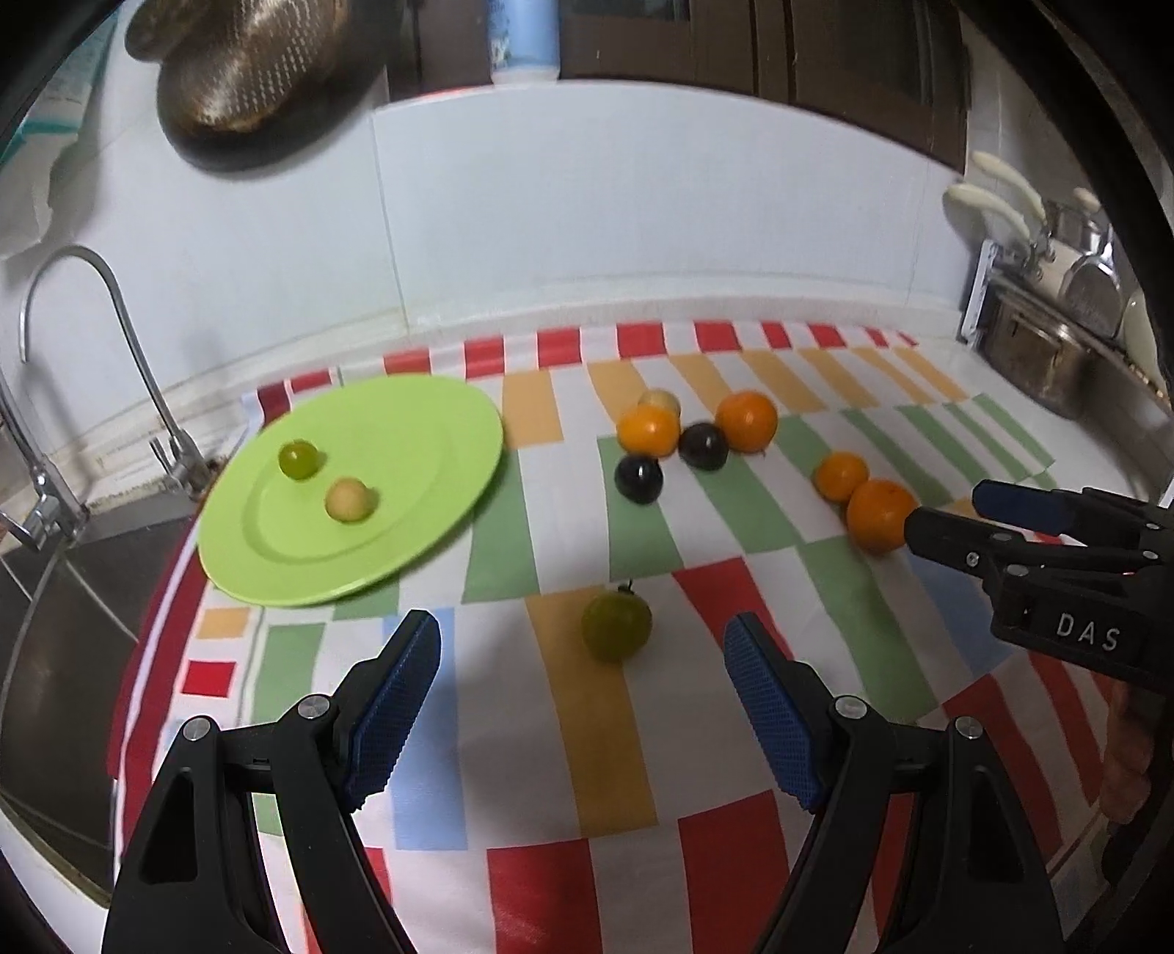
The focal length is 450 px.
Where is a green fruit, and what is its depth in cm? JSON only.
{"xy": [617, 621], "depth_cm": 16.8}
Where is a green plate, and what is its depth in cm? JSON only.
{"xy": [422, 439], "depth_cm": 28.4}
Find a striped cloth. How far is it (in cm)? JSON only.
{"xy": [564, 803], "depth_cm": 13.2}
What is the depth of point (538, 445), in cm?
28.5
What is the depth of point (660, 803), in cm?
13.1
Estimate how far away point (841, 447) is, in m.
0.273
